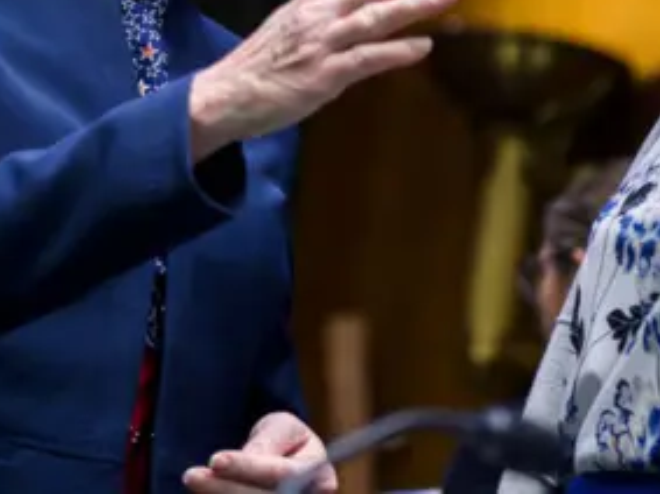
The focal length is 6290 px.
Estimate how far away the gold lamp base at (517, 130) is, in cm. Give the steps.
Opposite edges: (613, 55), (471, 363)
True span ≈ 34.1 cm
Span in the image = √((613 − 471)² + (363 − 55)²) = 339 px
Distance = focal length × true span / span in the image = 6290 × 34.1 / 339 = 632.7 cm
